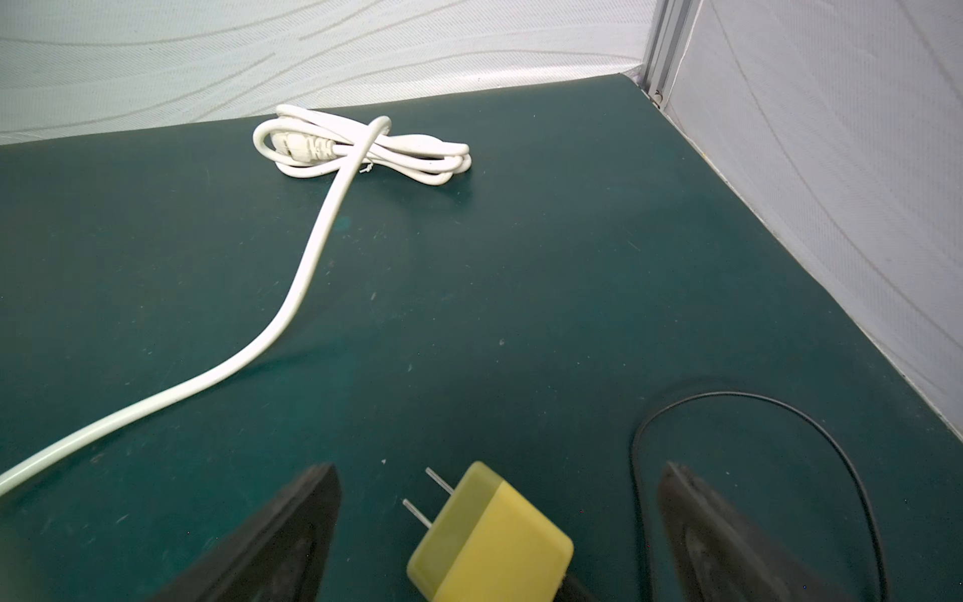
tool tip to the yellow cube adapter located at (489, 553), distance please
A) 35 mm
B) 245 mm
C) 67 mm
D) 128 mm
A
